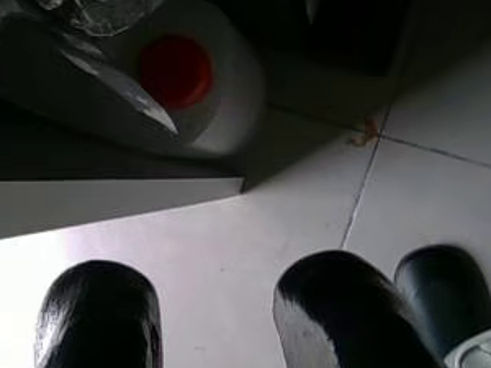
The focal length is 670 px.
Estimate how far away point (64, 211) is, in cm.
23.7
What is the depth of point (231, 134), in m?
0.515
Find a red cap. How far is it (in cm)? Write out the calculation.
Location: (169, 72)
Edges: (149, 44), (204, 98)
Apparent size = √((204 - 149)² + (98 - 44)²) = 77 px
Actual size ≈ 4.6 cm
Distance = focal length × actual size / apparent size = 670 × 4.6 / 77 = 40.0 cm
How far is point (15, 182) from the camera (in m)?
0.190
